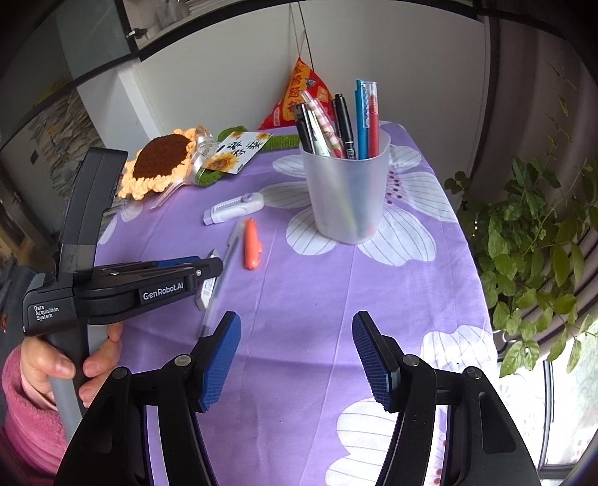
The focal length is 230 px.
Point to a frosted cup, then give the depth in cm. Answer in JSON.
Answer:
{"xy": [345, 194], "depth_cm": 17.2}

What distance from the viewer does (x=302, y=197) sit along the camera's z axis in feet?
0.906

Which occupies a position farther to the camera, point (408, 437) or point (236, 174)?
point (236, 174)

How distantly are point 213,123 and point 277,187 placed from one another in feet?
1.637

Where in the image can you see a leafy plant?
(530, 254)

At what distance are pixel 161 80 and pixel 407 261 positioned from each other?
2.592 ft

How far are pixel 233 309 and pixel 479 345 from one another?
0.219 metres

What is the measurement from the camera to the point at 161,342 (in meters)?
0.189

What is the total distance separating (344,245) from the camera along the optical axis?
222 millimetres

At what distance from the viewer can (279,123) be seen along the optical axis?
1.571ft

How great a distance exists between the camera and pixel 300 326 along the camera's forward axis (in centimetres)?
18.0

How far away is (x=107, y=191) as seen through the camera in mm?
96

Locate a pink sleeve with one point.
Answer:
(31, 430)

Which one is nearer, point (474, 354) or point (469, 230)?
point (474, 354)

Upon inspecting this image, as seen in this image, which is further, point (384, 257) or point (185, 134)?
point (185, 134)

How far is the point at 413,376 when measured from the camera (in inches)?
2.57

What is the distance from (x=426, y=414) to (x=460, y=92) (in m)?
0.774

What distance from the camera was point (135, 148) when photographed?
1.950 feet

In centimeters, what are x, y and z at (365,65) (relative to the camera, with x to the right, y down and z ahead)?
(17.9, -49.5, 42.8)

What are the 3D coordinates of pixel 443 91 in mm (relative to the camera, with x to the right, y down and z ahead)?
(418, -468, 431)
